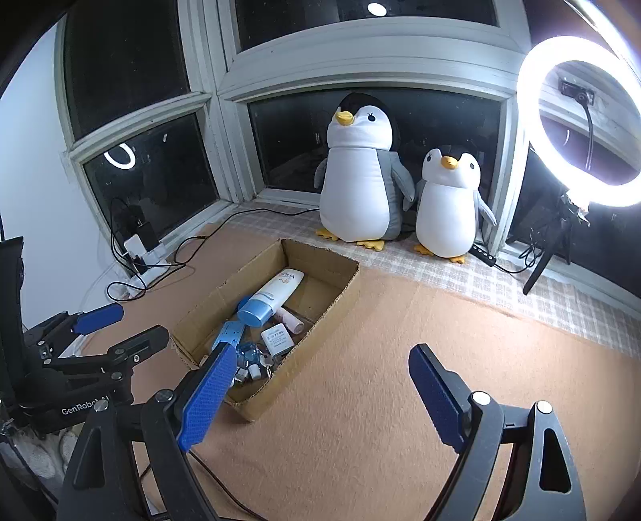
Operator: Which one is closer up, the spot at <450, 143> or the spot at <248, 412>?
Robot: the spot at <248, 412>
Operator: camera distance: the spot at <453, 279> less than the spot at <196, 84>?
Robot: yes
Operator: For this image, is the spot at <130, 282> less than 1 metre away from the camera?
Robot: yes
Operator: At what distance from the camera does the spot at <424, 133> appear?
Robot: 0.409 metres
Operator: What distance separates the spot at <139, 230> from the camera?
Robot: 0.468 metres
